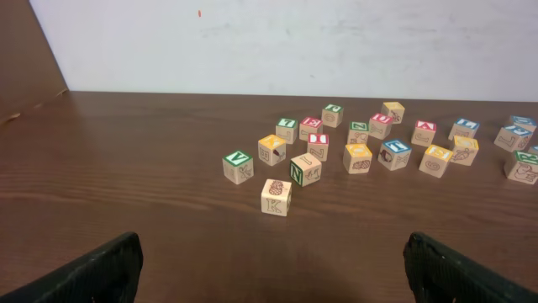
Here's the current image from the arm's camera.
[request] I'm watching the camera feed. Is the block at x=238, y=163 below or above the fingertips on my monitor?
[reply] above
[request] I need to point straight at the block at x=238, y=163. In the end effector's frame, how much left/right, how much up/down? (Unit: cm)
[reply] left: 4.2 centimeters, down: 9.8 centimeters
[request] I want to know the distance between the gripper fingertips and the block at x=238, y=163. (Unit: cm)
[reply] 26.3 centimeters
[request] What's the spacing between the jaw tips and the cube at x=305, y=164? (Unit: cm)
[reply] 26.0 centimeters
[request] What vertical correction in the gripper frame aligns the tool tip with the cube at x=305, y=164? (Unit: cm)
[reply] down: 9.7 centimeters
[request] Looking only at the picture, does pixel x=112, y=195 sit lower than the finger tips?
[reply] no
